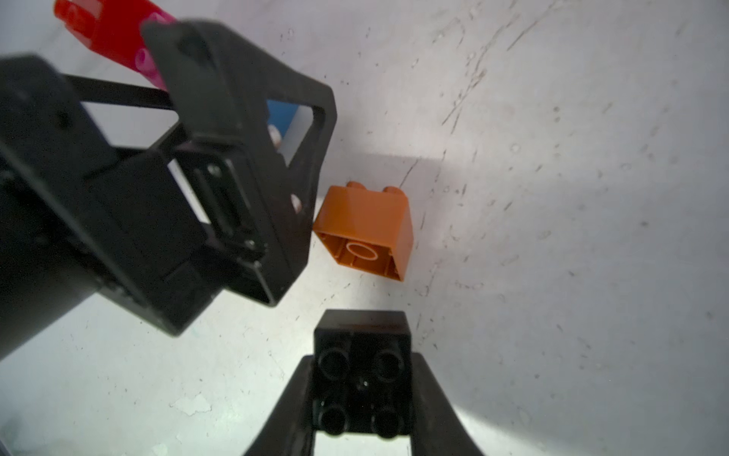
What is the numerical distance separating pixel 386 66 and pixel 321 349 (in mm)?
117

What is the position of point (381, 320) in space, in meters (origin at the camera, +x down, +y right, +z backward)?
(0.032, 0.007, -0.090)

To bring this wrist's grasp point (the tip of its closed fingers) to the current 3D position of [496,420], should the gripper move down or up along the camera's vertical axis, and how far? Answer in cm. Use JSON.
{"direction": "down", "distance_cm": 2.3}

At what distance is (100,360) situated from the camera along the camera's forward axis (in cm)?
20.9

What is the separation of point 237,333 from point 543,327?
0.155 metres

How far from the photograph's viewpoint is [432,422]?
63 millimetres

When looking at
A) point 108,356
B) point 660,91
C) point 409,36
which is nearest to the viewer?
point 660,91

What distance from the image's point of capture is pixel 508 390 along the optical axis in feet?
0.329

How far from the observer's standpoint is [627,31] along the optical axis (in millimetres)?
89

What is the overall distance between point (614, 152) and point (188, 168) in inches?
5.33

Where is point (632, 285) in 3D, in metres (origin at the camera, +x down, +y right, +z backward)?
(0.020, 0.093, -0.087)

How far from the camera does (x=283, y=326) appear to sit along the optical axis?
141 mm

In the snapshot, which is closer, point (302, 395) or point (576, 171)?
point (302, 395)

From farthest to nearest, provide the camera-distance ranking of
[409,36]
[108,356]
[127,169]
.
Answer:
1. [108,356]
2. [409,36]
3. [127,169]

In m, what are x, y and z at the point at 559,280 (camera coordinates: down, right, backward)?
(0.020, 0.074, -0.095)

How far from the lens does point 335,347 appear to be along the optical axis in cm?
7.8

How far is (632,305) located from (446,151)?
8.2 cm

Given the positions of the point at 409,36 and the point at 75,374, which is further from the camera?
the point at 75,374

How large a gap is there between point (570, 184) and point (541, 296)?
4.0 cm

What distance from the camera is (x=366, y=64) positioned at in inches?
4.98

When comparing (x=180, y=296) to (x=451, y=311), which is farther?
(x=451, y=311)

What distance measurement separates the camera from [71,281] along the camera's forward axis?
6.7 centimetres

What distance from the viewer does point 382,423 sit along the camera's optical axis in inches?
3.01

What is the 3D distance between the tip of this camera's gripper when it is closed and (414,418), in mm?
26

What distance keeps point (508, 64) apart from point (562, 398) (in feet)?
0.396

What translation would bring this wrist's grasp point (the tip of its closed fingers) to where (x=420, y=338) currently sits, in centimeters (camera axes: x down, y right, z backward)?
(-0.3, 2.6, -1.8)

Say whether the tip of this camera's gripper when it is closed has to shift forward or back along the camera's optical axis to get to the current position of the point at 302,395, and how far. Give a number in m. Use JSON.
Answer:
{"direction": "back", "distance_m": 0.022}
